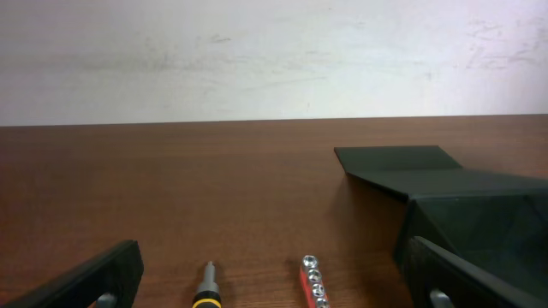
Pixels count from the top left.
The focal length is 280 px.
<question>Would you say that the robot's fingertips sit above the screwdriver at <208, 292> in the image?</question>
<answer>Yes.</answer>
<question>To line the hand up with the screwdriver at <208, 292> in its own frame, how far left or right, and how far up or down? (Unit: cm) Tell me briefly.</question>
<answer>It's 5.8 centimetres left and 14.4 centimetres down.</answer>
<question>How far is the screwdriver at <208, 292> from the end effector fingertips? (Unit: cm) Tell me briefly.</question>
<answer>18.1 centimetres, roughly.</answer>
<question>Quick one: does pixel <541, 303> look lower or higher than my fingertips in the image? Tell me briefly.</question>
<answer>In the image, pixel <541, 303> appears lower than the fingertips.</answer>
